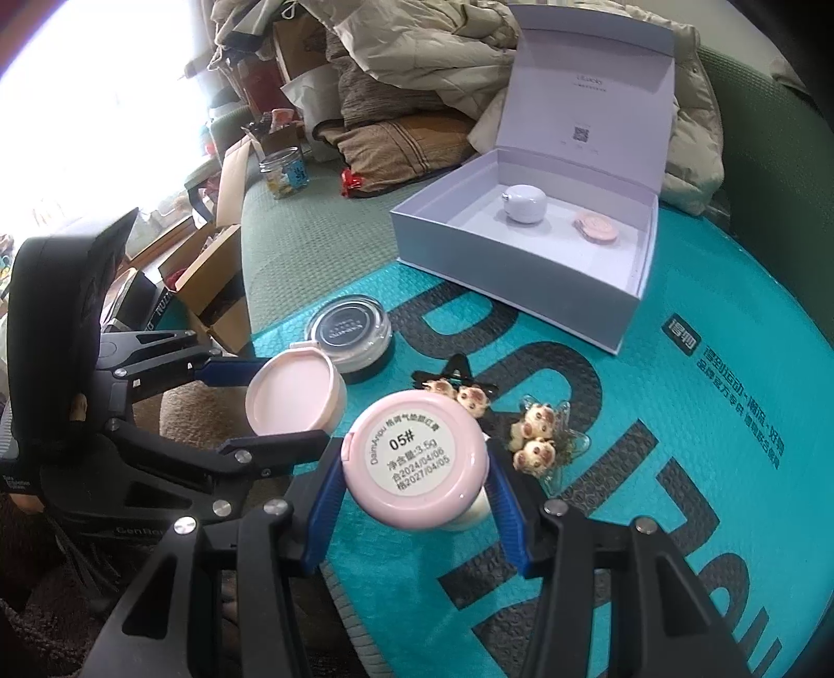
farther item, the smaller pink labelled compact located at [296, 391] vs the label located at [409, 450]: smaller pink labelled compact
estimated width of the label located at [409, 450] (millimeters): 27
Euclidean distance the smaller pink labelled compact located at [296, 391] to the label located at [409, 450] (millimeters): 91
